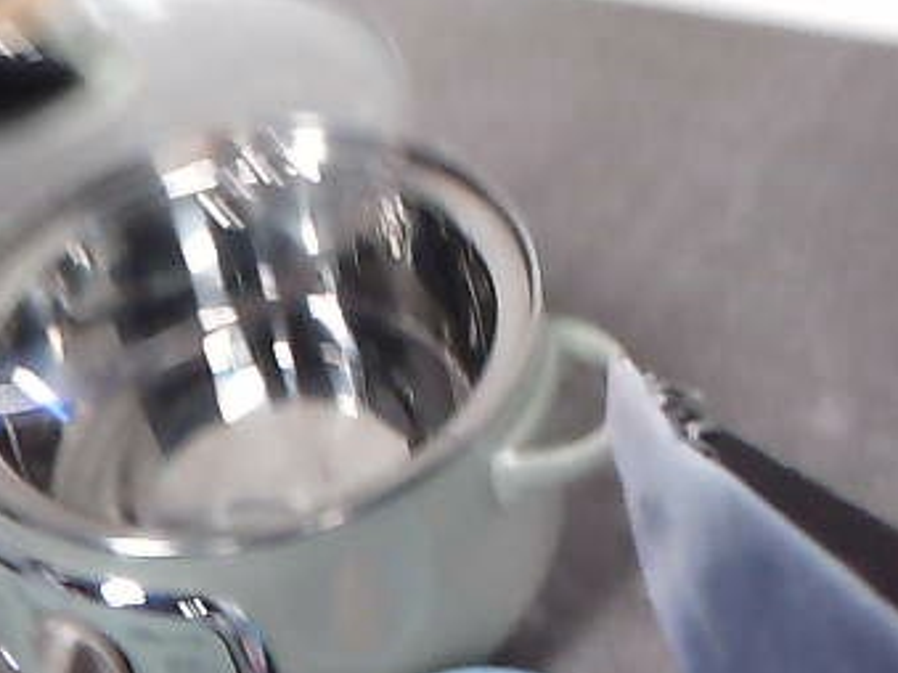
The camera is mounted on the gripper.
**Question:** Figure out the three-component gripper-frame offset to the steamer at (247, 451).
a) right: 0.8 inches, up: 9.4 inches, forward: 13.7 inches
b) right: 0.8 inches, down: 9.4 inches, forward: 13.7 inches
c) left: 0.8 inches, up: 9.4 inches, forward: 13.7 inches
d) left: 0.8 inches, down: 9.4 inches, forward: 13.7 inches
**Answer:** d

